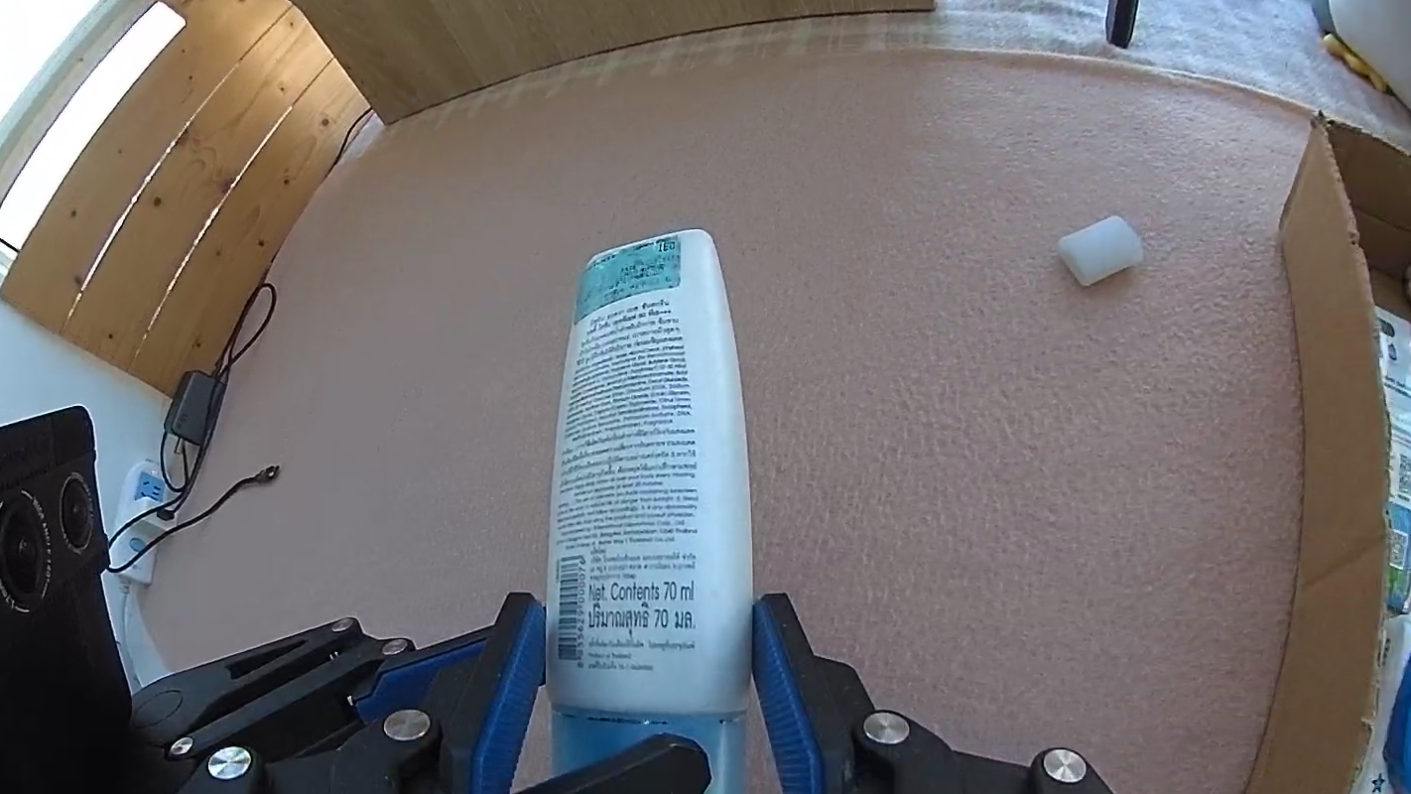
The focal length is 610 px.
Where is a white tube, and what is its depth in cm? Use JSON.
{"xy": [649, 531], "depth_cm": 11.8}
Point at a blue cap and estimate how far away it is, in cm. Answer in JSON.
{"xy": [582, 736], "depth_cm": 11.2}
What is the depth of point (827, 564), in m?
0.190
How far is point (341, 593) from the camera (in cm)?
29.9
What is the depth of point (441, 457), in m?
0.298
